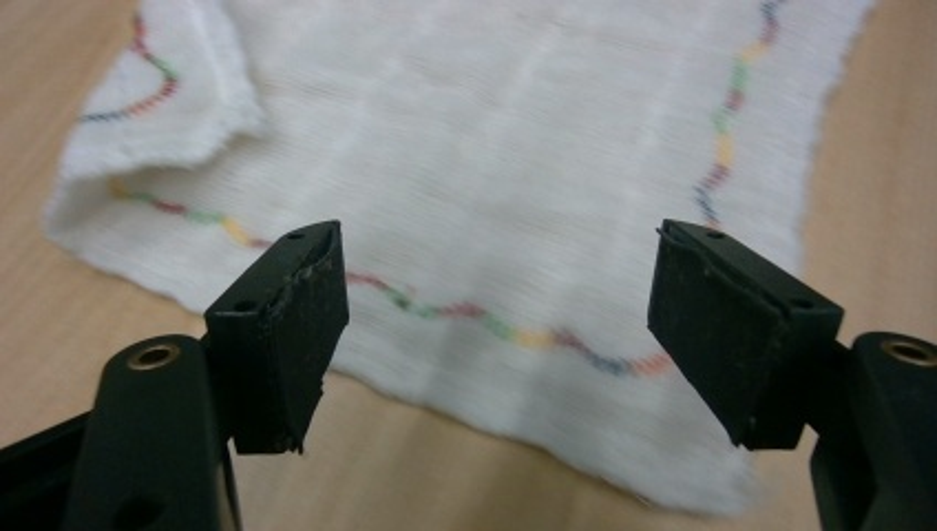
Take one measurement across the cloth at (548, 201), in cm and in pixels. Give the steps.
Real size ≈ 25.3 cm
Edge pixels: (95, 94), (799, 261)
Apparent size = sqrt((799 - 95)^2 + (261 - 94)^2) = 724 px
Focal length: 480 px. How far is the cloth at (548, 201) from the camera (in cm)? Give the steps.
Depth = focal length * real size / apparent size = 480 * 25.3 / 724 = 16.8 cm
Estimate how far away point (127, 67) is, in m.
0.186
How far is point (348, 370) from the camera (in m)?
0.134
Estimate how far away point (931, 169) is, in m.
0.157
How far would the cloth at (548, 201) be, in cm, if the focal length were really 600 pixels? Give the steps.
Depth = focal length * real size / apparent size = 600 * 25.3 / 724 = 21.0 cm
